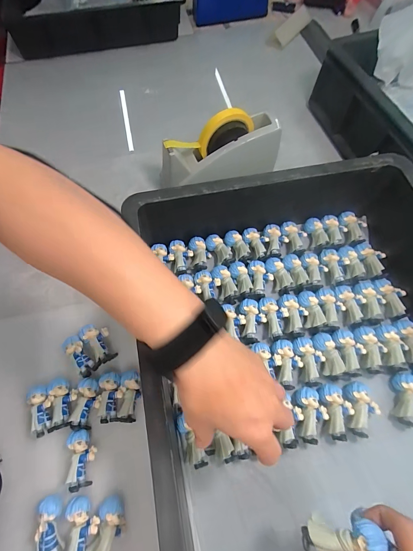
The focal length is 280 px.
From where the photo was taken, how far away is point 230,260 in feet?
1.467

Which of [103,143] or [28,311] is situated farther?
[103,143]

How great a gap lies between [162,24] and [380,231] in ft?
2.358

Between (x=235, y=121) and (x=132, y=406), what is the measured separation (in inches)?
17.83

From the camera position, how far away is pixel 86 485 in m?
0.334

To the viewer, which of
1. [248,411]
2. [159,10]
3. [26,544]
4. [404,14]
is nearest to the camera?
[248,411]

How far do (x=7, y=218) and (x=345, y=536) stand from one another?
362mm

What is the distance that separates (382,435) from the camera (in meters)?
0.387

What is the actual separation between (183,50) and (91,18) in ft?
0.808

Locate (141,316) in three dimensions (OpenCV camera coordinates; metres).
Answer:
(-0.044, 0.027, 0.183)

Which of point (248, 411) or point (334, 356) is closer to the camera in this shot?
point (248, 411)

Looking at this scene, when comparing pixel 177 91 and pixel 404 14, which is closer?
pixel 404 14

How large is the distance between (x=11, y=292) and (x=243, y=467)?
0.435 meters

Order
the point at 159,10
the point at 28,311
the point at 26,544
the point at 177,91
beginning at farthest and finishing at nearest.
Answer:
the point at 177,91 > the point at 159,10 > the point at 28,311 > the point at 26,544

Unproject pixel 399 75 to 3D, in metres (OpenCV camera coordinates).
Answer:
(0.356, -0.374, 0.565)

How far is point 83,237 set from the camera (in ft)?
0.585

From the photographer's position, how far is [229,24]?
801mm

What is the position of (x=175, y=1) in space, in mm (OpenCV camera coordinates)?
(-79, -661, 675)

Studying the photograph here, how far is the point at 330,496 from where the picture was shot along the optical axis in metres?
0.356

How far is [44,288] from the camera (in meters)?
0.452

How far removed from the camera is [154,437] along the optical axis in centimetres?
26.7

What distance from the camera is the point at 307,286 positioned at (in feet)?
1.449

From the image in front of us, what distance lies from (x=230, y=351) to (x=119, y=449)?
0.287m
